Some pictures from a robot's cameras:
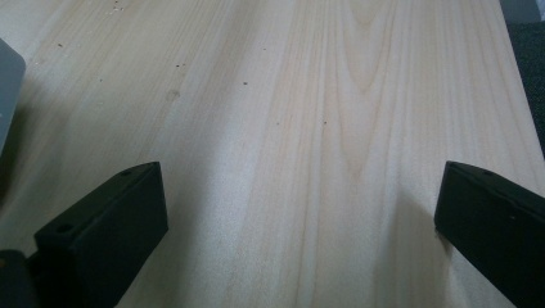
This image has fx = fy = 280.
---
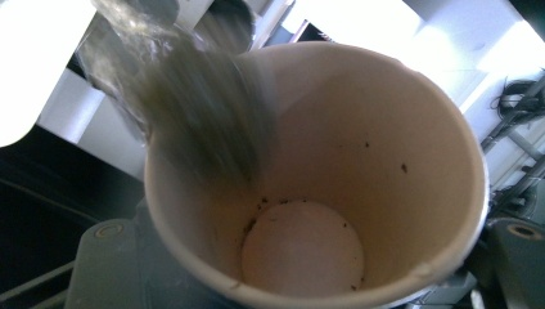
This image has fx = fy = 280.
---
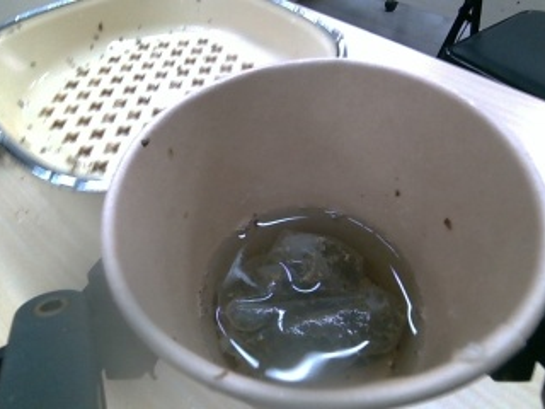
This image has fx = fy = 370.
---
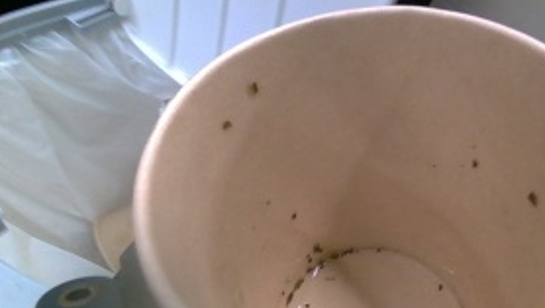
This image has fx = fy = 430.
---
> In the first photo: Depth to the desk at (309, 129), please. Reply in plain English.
The desk at (309, 129) sits 11.5 cm from the camera.
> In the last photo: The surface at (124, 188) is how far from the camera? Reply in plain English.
From where the picture was taken, the surface at (124, 188) is about 33.1 cm away.
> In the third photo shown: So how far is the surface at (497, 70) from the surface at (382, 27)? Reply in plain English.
The surface at (382, 27) lies at a distance from the surface at (497, 70) of about 100.0 cm.
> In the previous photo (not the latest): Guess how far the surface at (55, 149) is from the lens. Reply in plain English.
Along the camera's viewing axis, the surface at (55, 149) is 15.5 cm out.
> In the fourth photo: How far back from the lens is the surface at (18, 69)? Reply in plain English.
Measured from the camera, the surface at (18, 69) is 24.7 cm away.
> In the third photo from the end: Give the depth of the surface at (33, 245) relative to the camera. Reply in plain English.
The estimated depth of the surface at (33, 245) from the camera is 89.7 cm.
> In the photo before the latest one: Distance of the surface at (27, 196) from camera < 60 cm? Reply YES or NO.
YES
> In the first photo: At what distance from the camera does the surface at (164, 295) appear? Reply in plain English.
The surface at (164, 295) appears at a camera distance of 8.6 cm.
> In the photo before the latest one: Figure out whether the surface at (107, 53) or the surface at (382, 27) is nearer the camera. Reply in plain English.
Of the two, the surface at (382, 27) and the surface at (107, 53), the one nearest the camera is the surface at (107, 53).
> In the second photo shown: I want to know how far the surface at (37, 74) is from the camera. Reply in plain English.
The camera depth at the surface at (37, 74) is 28.8 cm.
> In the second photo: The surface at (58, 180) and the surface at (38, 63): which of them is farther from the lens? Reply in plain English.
Between the surface at (58, 180) and the surface at (38, 63), the greater distance from the camera belongs to the surface at (58, 180).
